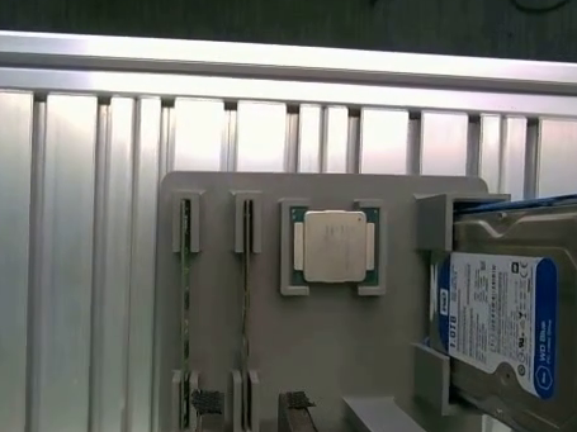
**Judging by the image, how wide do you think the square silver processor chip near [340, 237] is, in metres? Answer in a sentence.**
The square silver processor chip near [340, 237] is approximately 0.043 m in width.

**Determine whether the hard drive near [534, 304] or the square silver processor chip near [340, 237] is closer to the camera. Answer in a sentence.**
Comparing the hard drive near [534, 304] with the square silver processor chip near [340, 237], the nearer to the camera is the hard drive.

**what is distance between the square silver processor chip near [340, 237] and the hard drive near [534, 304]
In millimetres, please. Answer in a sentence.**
The square silver processor chip near [340, 237] and the hard drive near [534, 304] are 113 mm apart.

